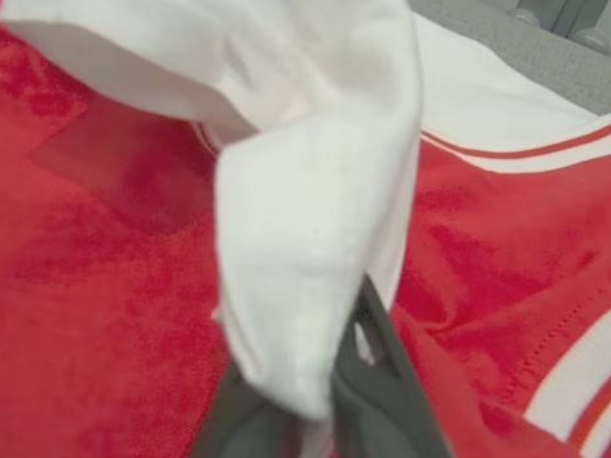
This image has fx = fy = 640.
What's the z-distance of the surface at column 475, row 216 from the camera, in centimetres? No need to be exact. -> Close to 16 centimetres.
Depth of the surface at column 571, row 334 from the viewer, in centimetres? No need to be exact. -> The surface at column 571, row 334 sits about 14 centimetres away.
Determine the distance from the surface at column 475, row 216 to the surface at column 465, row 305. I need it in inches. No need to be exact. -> 1 inch or so.
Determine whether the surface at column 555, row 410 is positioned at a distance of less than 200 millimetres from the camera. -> yes
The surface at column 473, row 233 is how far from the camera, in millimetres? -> It's about 152 millimetres away.
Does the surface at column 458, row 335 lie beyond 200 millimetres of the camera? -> no
